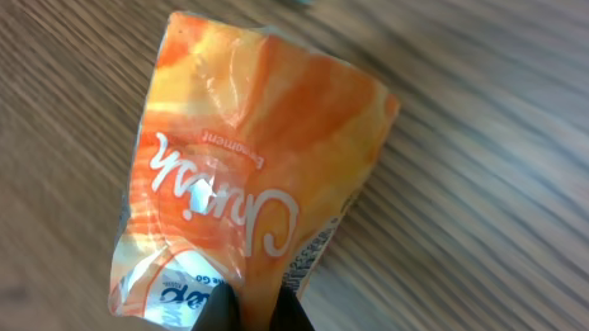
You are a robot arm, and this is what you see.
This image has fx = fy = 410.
1. Along the viewing direction, how far away is point (377, 175)? No need to be exact.
127 mm from the camera.
2. How far is point (159, 246) from where the picture was taken? No need to be exact.
About 95 mm.
3. please estimate depth for point (471, 316)
No need to be exact.
Depth: 123 mm.
